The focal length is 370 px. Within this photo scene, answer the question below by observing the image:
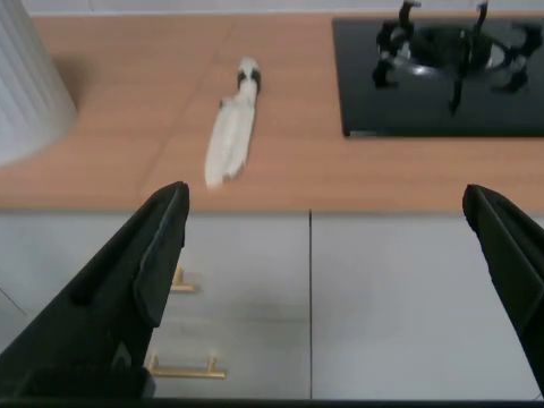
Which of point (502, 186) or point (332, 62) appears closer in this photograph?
point (502, 186)

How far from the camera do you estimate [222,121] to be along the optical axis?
43.8cm

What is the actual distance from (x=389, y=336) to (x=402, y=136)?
35.0 cm

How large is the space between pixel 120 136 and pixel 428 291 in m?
0.441

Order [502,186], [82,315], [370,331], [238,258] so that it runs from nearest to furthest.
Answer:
[82,315]
[502,186]
[238,258]
[370,331]

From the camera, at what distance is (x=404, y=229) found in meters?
0.395

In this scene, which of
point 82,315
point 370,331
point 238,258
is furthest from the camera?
point 370,331

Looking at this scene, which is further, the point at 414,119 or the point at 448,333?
the point at 448,333

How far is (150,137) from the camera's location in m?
0.441

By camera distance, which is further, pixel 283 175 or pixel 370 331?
pixel 370 331

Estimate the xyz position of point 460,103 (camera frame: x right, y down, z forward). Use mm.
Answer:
(245, -130, 464)

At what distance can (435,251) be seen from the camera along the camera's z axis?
42.7cm

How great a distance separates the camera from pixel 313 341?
2.045 ft

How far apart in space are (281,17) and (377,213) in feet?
1.754

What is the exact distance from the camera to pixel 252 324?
0.586 m

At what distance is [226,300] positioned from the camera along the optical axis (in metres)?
0.534

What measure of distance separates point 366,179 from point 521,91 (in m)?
0.297

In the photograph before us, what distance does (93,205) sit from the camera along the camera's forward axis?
0.377m

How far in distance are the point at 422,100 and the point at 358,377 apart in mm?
533

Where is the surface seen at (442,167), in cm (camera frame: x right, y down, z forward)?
(18.0, -3.9, 38.0)

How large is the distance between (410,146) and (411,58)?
0.727 ft

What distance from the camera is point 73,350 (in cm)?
6.9

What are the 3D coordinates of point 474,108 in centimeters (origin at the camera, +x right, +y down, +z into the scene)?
(25.8, -12.3, 45.5)
